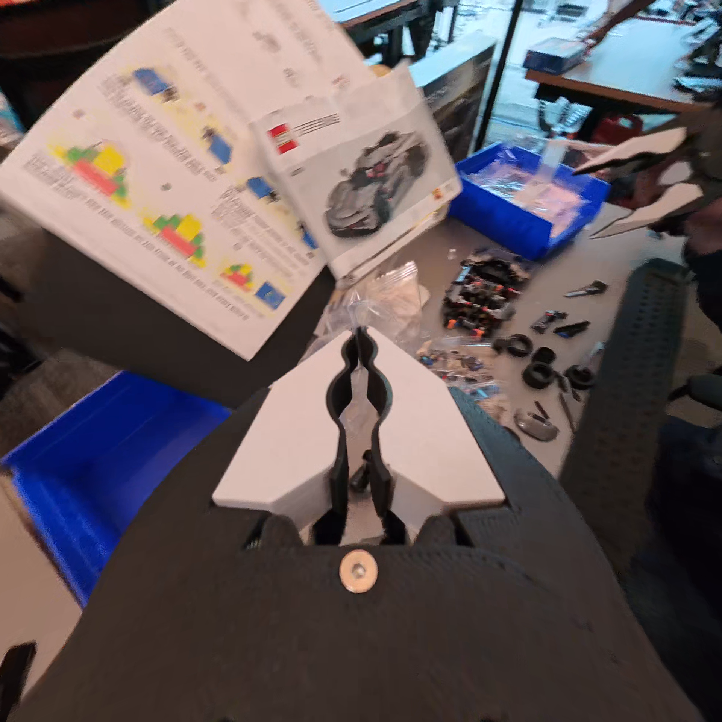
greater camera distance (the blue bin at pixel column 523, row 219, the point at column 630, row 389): blue bin at pixel column 523, row 219
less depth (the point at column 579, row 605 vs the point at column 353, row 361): point at column 579, row 605
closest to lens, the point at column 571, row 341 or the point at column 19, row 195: point at column 19, row 195
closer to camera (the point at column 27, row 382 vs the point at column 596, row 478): point at column 596, row 478
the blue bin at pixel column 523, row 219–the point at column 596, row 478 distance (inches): 19.6
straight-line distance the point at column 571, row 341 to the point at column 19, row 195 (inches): 30.5
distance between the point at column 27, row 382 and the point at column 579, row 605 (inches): 80.4
